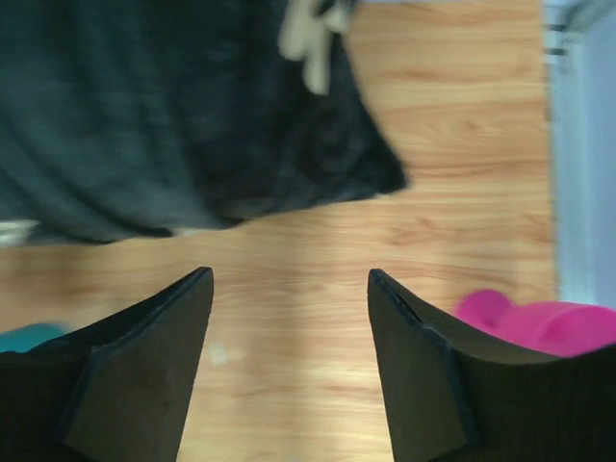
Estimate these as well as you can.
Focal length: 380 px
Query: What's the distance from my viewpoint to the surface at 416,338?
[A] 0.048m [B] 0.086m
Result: B
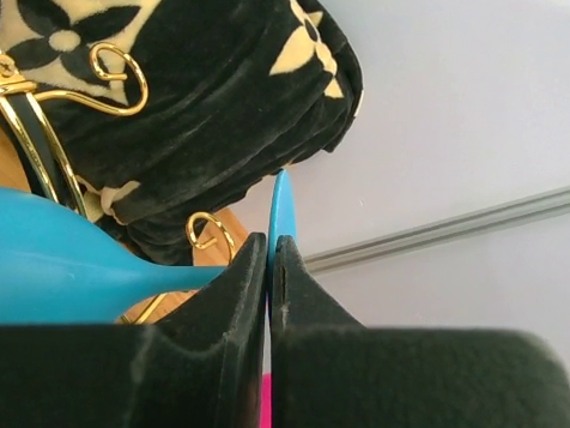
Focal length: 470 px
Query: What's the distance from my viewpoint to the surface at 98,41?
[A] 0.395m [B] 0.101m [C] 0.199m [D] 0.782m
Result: A
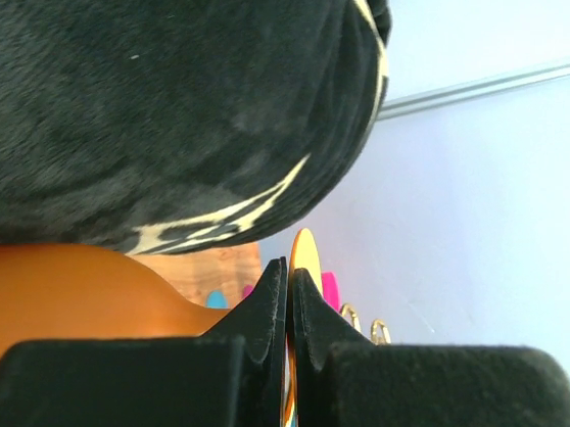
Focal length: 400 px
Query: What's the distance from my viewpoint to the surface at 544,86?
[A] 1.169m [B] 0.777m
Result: B
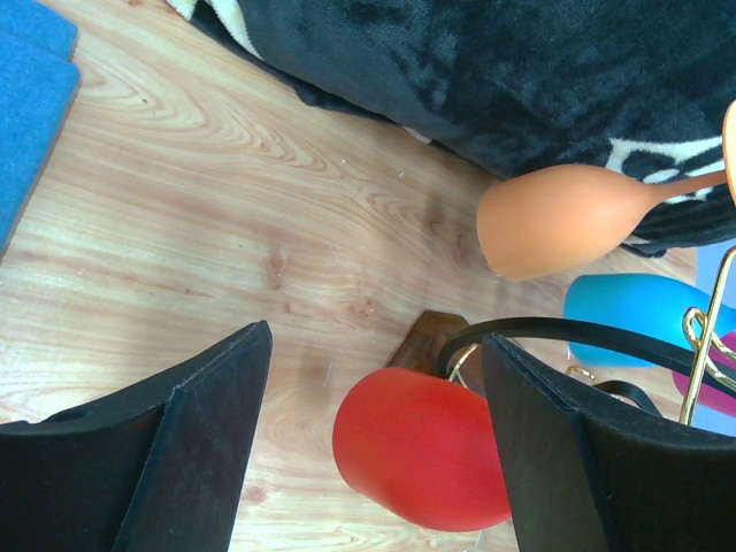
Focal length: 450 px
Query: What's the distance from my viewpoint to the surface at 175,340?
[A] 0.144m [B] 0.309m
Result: B
